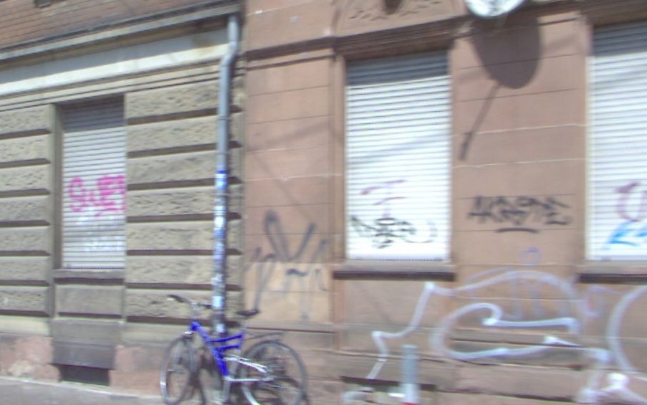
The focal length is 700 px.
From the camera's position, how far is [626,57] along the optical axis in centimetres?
651

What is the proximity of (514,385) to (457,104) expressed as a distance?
2.40 metres

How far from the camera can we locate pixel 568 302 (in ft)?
20.4

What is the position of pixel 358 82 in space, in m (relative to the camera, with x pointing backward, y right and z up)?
(-7.28, 0.31, 1.14)

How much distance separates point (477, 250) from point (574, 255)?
2.43 ft

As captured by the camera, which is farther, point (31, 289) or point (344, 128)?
point (31, 289)

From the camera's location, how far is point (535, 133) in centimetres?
640

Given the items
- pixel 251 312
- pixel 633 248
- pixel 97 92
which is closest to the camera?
pixel 633 248

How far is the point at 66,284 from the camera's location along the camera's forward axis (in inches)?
321

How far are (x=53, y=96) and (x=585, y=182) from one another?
19.3ft

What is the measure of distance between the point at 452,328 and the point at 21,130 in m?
5.58

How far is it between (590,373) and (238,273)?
10.7ft

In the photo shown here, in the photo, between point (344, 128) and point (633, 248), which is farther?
point (344, 128)

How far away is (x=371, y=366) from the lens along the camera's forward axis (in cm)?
659

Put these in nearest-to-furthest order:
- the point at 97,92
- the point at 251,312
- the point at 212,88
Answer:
the point at 251,312
the point at 212,88
the point at 97,92

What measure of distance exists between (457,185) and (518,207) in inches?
21.8

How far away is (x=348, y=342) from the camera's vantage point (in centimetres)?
684

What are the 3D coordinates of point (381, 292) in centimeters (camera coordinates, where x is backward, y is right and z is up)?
(-681, 53, -81)

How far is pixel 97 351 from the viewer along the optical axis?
25.3 feet

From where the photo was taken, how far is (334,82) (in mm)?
7143

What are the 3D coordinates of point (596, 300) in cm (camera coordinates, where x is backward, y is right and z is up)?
(-620, 217, -78)

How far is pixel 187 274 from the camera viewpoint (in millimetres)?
7425
